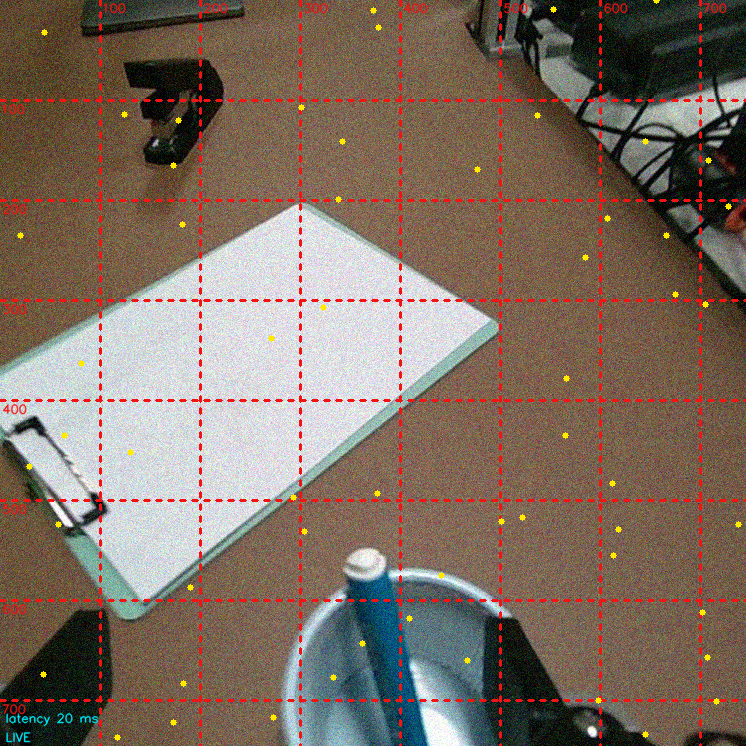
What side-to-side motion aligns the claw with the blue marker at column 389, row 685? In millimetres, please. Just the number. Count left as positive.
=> -28
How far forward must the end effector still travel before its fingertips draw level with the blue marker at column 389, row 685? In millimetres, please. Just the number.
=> 65
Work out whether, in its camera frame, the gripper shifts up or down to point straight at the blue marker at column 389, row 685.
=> down
